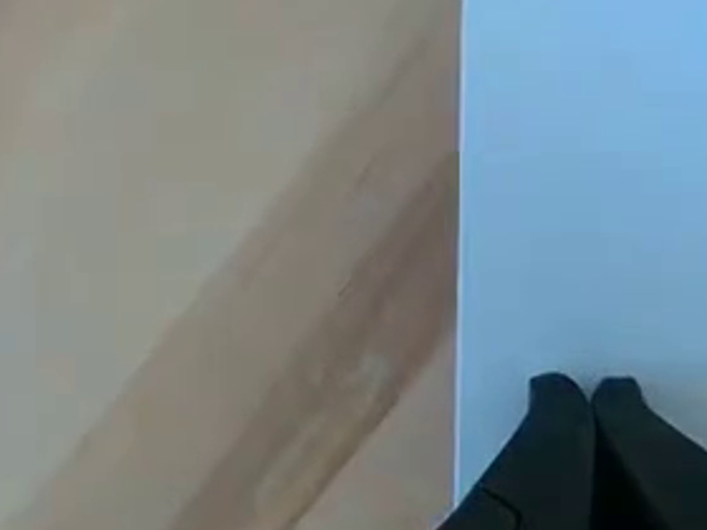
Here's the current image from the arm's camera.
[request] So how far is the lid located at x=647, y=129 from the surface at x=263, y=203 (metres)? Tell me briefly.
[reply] roughly 0.081 m
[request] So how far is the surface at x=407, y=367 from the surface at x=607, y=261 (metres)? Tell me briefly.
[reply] roughly 0.060 m
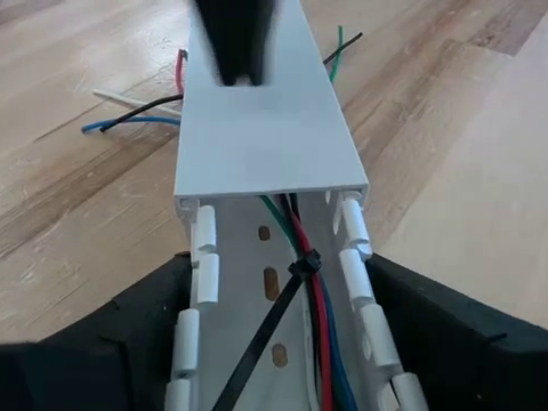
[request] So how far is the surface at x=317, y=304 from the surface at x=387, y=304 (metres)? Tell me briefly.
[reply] roughly 0.027 m
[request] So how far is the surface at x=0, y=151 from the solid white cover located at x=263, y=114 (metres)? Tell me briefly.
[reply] roughly 0.134 m
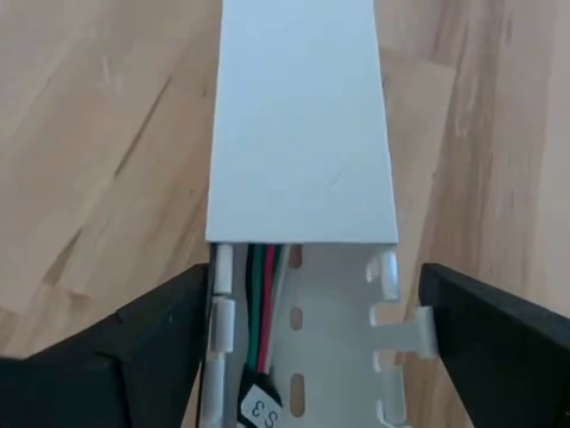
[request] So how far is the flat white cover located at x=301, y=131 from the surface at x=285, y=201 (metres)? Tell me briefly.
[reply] roughly 0.021 m
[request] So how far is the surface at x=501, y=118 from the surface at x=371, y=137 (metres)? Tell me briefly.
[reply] roughly 0.106 m
